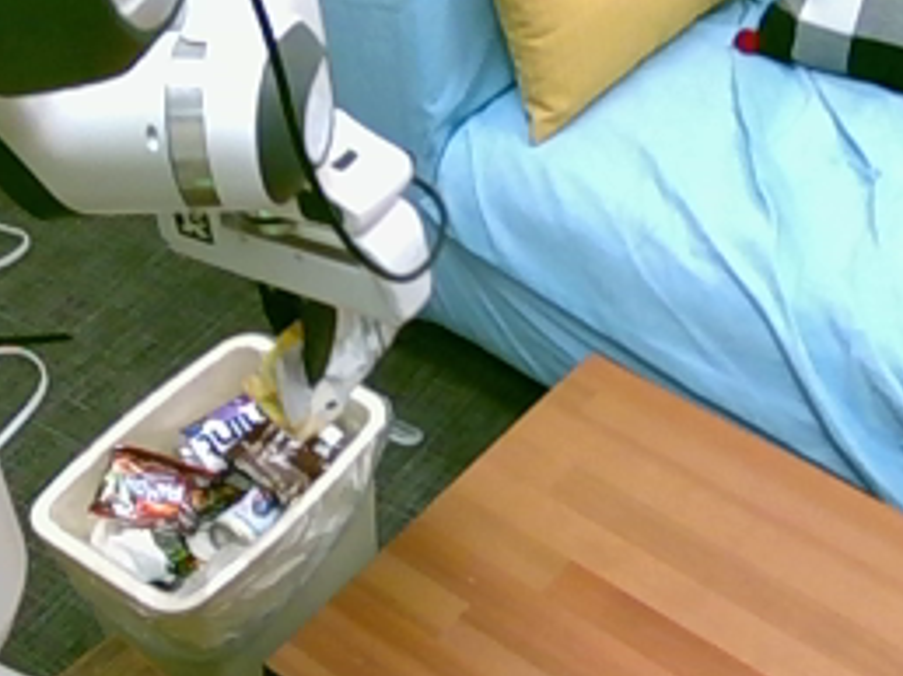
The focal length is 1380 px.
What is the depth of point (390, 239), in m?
0.862
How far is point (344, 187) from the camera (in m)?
0.837
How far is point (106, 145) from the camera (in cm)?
72.1
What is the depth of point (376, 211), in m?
0.849
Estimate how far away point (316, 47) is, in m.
0.759
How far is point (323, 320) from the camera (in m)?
0.973
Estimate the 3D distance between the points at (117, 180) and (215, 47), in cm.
8.8
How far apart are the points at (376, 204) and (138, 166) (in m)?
0.167
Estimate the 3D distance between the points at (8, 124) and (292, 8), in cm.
18.0
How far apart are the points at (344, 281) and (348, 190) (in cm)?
7.8
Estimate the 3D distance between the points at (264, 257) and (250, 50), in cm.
21.8
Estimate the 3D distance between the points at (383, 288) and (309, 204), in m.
0.073
